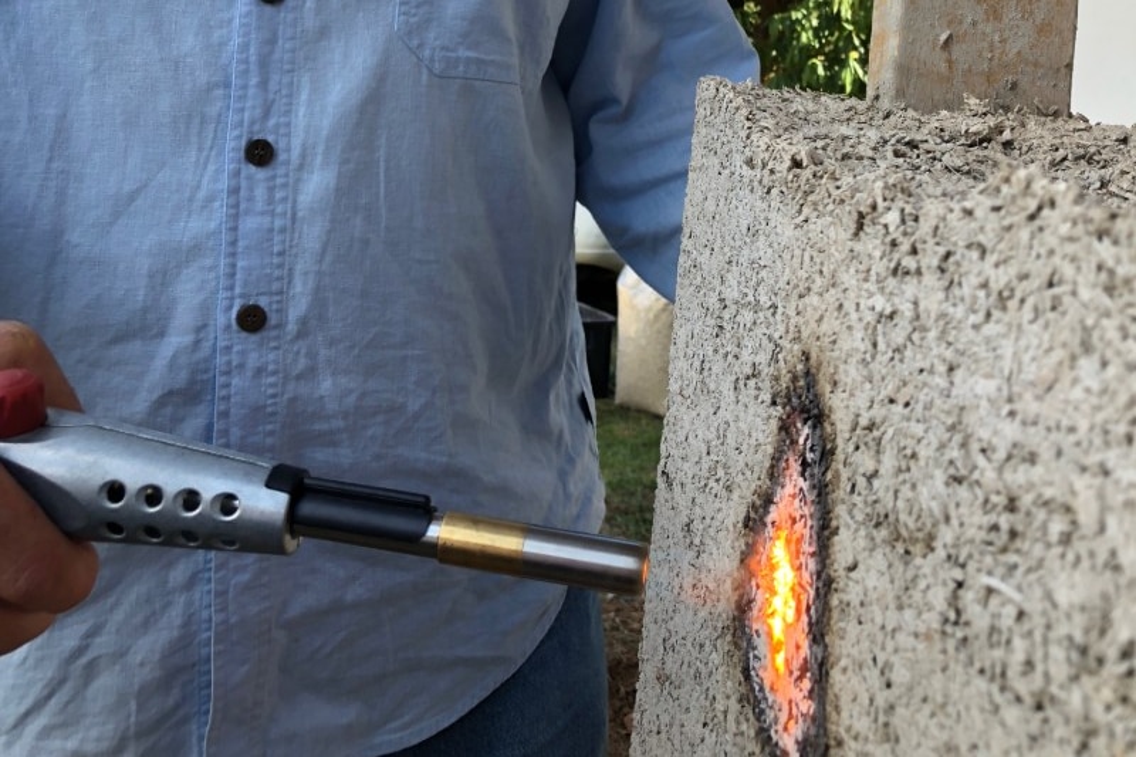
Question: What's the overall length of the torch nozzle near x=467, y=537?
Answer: I make the torch nozzle near x=467, y=537 about 125 mm.

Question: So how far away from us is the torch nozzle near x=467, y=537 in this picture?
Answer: Its depth is about 567 mm.

